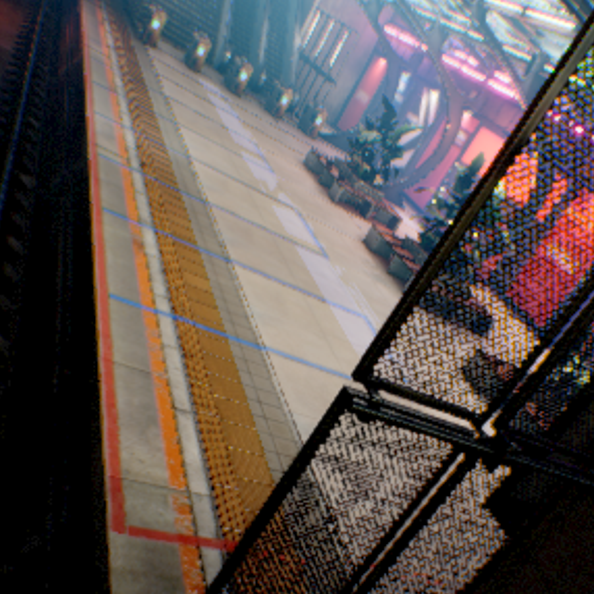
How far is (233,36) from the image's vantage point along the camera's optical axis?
125 ft

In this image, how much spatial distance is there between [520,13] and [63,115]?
11954 millimetres

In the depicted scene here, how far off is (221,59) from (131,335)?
95.3 ft

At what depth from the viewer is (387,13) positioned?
134 feet

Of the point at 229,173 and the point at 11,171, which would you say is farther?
the point at 229,173

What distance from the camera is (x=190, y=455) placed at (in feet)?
22.7

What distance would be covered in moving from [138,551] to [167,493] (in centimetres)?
87

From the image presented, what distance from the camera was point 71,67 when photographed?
23296 millimetres

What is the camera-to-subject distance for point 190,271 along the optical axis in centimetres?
1137

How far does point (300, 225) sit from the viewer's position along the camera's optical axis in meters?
17.9

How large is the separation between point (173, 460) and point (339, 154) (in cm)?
2922

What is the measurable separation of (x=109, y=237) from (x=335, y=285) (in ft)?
18.4

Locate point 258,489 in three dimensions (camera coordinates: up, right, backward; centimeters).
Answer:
(-209, -42, -697)

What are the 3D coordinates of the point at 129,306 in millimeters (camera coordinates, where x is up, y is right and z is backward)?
(-191, -2236, -9217)

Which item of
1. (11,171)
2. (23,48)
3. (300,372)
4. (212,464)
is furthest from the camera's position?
(23,48)

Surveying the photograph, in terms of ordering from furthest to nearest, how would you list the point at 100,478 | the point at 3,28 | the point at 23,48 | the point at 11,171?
the point at 3,28, the point at 23,48, the point at 11,171, the point at 100,478

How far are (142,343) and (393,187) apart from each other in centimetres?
2241

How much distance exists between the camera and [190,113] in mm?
22778

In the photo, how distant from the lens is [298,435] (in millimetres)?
8429

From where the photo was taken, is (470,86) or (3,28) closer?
(3,28)

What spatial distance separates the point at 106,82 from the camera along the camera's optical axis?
66.7ft

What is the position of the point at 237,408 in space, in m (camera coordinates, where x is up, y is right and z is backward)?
(-1.42, -0.74, -8.25)
